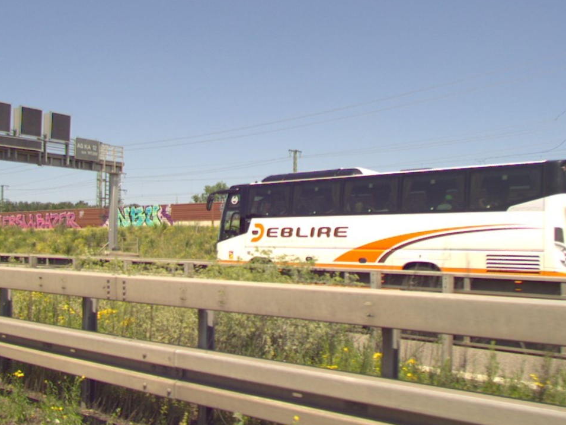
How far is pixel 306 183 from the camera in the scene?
17389 millimetres

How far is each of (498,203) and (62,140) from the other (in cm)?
2612

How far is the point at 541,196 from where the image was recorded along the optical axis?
1378cm

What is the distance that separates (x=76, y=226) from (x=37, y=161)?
29.4 m

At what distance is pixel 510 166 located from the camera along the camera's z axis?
560 inches

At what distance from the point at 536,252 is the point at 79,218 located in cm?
5378

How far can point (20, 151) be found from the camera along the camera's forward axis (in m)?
31.3

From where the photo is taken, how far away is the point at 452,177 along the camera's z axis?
15.0 m

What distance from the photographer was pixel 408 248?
15334 mm

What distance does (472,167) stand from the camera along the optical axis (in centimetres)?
1480

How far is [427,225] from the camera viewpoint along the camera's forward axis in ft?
49.4

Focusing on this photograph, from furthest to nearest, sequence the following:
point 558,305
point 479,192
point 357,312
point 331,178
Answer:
point 331,178 > point 479,192 > point 357,312 > point 558,305

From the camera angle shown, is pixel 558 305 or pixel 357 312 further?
pixel 357 312

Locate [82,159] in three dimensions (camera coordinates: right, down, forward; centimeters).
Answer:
(-1228, -312, 3514)

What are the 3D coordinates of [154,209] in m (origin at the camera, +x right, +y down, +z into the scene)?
(-11.70, -0.27, 52.95)

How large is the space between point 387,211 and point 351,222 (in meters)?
1.05

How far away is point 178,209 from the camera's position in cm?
5102

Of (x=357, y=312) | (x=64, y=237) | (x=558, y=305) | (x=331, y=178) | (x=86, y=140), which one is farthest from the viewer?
(x=64, y=237)

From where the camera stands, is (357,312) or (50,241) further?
(50,241)

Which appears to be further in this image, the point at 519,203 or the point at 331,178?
the point at 331,178

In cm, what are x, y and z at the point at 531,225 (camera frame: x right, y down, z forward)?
(543, 29, 1373)

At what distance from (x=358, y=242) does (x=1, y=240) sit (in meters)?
59.7

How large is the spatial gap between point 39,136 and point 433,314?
3065 cm
